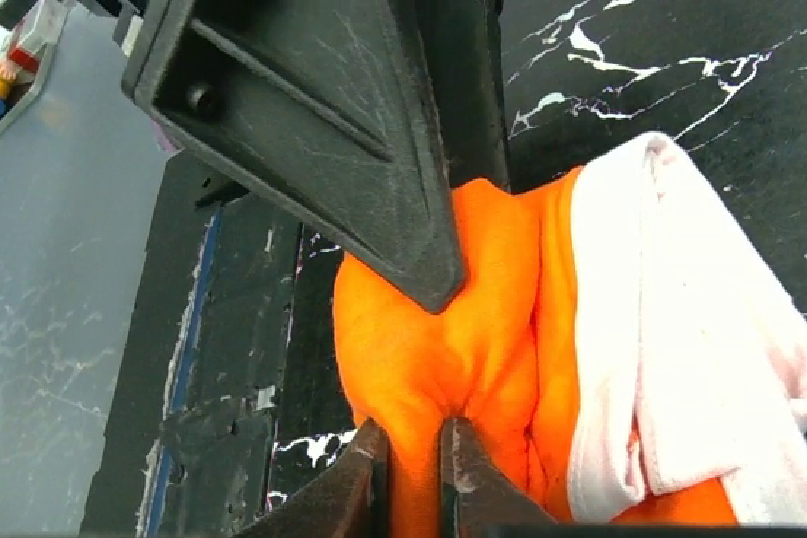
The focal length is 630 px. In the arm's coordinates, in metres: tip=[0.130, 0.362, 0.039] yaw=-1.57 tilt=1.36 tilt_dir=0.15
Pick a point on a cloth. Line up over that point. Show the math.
Cloth: pixel (618, 350)
Where the gripper would land: (420, 431)
Error right in the image ≈ 0.048 m
Error up in the image ≈ 0.010 m
Image right, in the arm's axes = (cos(yaw), sin(yaw)) = (cos(-1.57), sin(-1.57)) = (0.001, -1.000)
Image up, in the arm's axes = (-sin(yaw), cos(yaw)) = (1.000, 0.001)
Move = error right × image right + error up × image up = 0.048 × (0.001, -1.000) + 0.010 × (1.000, 0.001) = (0.010, -0.048) m
Goal = tip + move = (0.130, 0.362) + (0.010, -0.048) = (0.140, 0.314) m
Distance to move = √(0.010² + (-0.048)²) = 0.049 m
Lined up before moving (within 0.02 m)? 0.049 ≥ 0.02, so no
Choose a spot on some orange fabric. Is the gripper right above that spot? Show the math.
Orange fabric: pixel (477, 363)
Where the gripper would land: (420, 431)
Error right in the image ≈ 0.019 m
Error up in the image ≈ 0.011 m
Image right, in the arm's axes = (cos(yaw), sin(yaw)) = (cos(-1.57), sin(-1.57)) = (0.001, -1.000)
Image up, in the arm's axes = (-sin(yaw), cos(yaw)) = (1.000, 0.001)
Move = error right × image right + error up × image up = 0.019 × (0.001, -1.000) + 0.011 × (1.000, 0.001) = (0.011, -0.019) m
Goal = tip + move = (0.130, 0.362) + (0.011, -0.019) = (0.141, 0.343) m
Distance to move = √(0.011² + (-0.019)²) = 0.022 m
Lined up (within 0.02 m)? 0.022 ≥ 0.02, so no
